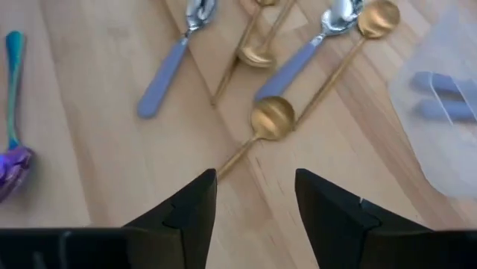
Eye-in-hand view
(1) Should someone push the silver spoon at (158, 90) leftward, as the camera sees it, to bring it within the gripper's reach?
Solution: no
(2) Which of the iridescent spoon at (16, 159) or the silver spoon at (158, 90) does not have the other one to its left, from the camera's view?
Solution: the iridescent spoon
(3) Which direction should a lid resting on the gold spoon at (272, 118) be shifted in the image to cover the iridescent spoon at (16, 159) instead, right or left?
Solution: left
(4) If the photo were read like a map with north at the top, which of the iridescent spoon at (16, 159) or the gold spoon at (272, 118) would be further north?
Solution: the gold spoon
